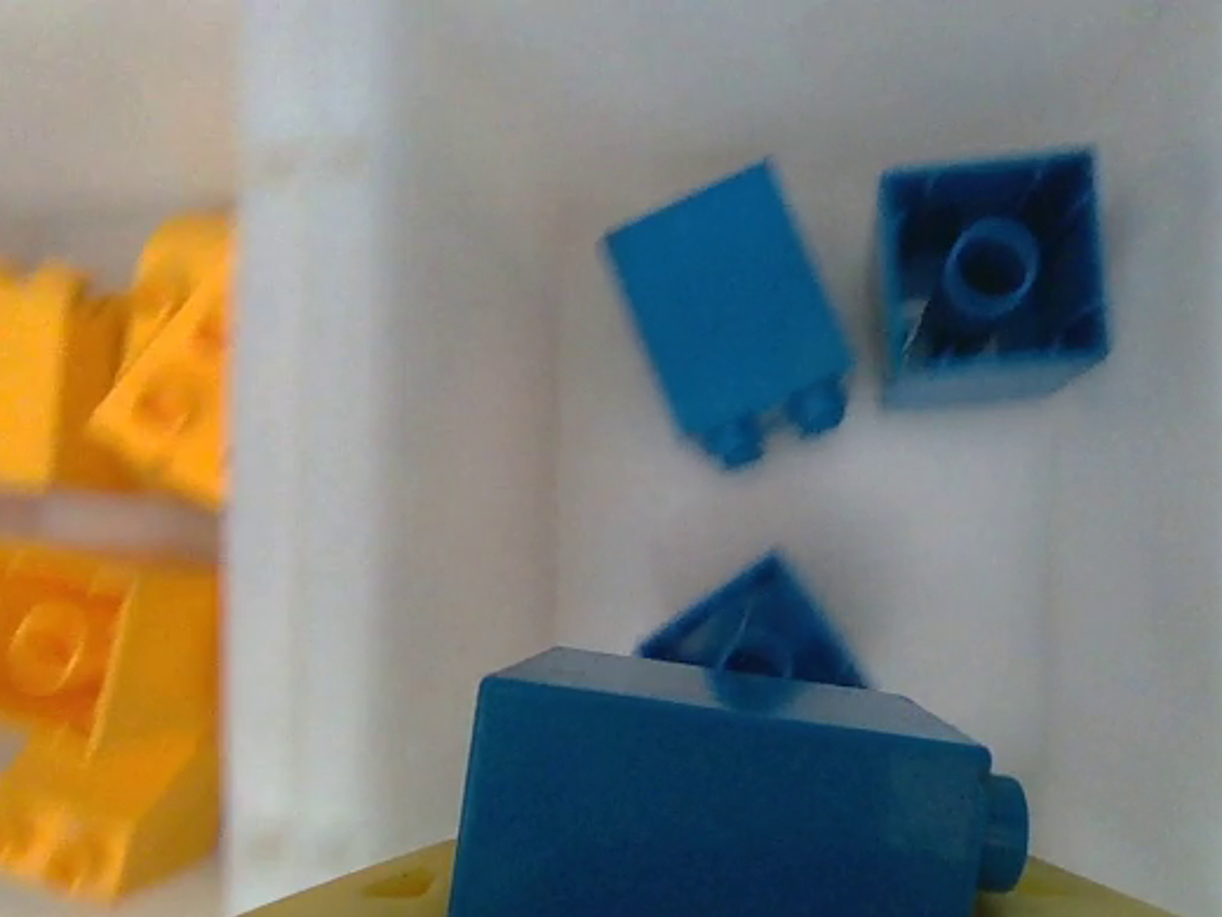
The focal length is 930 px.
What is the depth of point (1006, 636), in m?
0.175
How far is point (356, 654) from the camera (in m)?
0.114
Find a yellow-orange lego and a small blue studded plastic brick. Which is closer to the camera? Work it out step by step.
Yellow-orange lego: pixel (36, 342), depth ≈ 17.1 cm
Small blue studded plastic brick: pixel (992, 248), depth ≈ 14.2 cm
Compare the depths: 14.2 < 17.1
Closer to the camera: small blue studded plastic brick
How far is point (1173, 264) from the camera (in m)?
0.116
